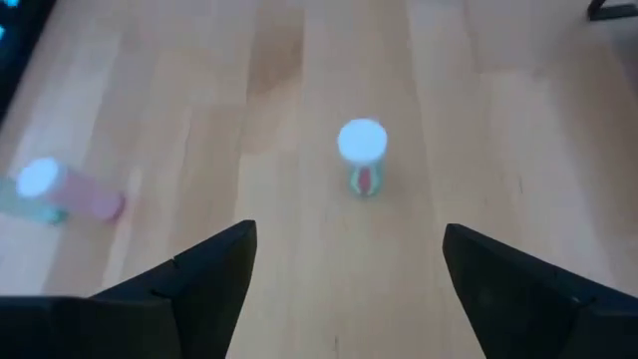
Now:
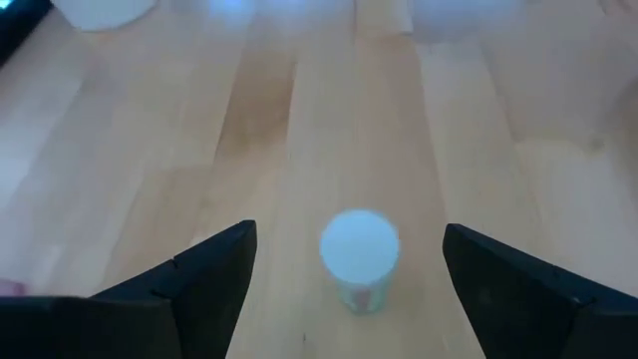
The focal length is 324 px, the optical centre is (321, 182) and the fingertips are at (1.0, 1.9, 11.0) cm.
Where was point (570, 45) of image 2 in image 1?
out of view
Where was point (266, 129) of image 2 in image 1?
[285, 73]
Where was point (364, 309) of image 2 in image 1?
[366, 194]
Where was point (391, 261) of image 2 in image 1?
[383, 150]
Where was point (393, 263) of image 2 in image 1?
[385, 149]
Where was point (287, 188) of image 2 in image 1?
[305, 119]
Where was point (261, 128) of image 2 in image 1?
[281, 73]
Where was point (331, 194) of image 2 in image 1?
[339, 116]
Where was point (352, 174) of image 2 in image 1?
[354, 102]
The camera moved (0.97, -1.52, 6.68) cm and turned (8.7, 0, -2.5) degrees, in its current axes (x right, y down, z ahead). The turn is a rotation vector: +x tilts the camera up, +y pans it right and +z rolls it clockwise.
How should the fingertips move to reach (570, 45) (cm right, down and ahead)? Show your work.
Match in image 1: out of view, so can't triangulate
Estimated depth ≈ 23.0 cm
Right of the camera ≈ 17.9 cm
Down from the camera ≈ -9.9 cm
Offset = (right, down, depth) - fingertips = (17.9, -9.9, 23.0) - (1.0, 1.9, 11.0) = (16.9, -11.8, 12.0) cm
Between the fingers? no
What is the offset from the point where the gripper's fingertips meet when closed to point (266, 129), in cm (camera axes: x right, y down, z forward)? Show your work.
Match in image 1: (285, 73)
Lens distortion: small
Corrected for the turn = (285, 73) rotated by (-8.7, 0, 2.5) degrees = (290, 124)
Shift in x = 290 - 266 = 24 px
Pixels from centre = 290 - 321 = -31 px
Depth = (focal length × move right - pixels from centre × move ahead) / shift = (324 × 0.97 - (-31) × 6.68) / 24 = (314.28 - (-207.08)) / 24 = 521.36 / 24 = 21.7 cm
Right of the camera = (x - centre x) × depth / focal length = (266 - 321) × 21.7 / 324 = -3.7 cm
Down from the camera = (y - centre y) × depth / focal length = (129 - 182) × 21.7 / 324 = -3.5 cm
Offset = (right, down, depth) - fingertips = (-3.7, -3.5, 21.7) - (1.0, 1.9, 11.0) = (-4.7, -5.4, 10.7) cm
Between the fingers? no
